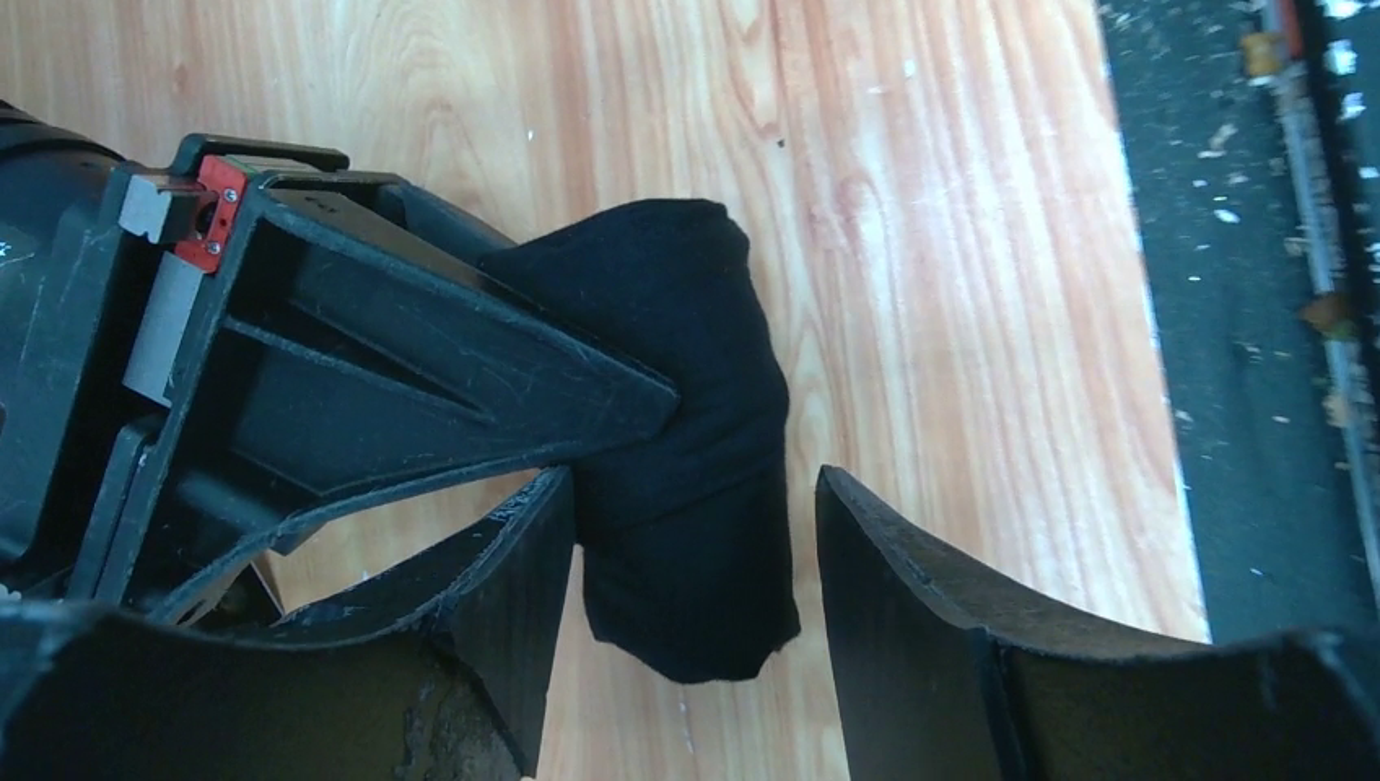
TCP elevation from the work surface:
26 millimetres
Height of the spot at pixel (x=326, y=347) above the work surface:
69 millimetres
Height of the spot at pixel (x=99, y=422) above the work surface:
81 millimetres
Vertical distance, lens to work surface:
168 millimetres
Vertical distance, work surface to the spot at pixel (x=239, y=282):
79 millimetres
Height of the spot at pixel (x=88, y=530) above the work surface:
80 millimetres
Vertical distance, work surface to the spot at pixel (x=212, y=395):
75 millimetres
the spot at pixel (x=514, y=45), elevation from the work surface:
0 millimetres
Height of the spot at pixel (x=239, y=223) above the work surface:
82 millimetres
